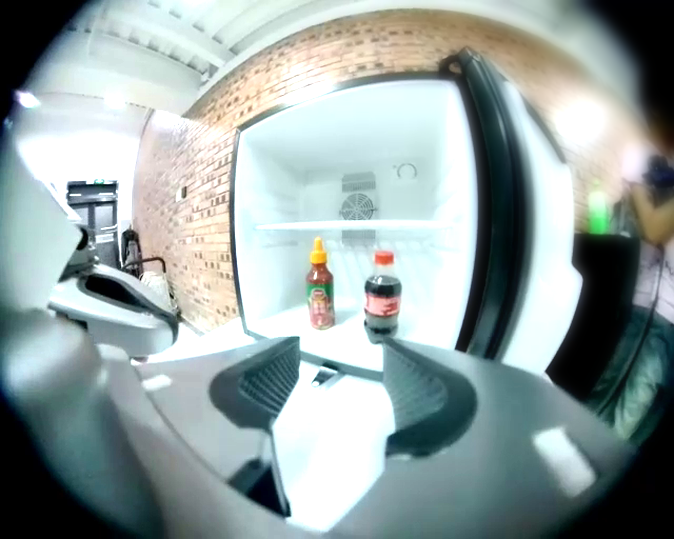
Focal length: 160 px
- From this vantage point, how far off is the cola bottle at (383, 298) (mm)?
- Approx. 225 mm.
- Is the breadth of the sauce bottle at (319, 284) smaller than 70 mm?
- Yes.
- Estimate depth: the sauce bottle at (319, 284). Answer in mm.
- Approx. 284 mm.
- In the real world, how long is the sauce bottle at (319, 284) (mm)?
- Approx. 178 mm.
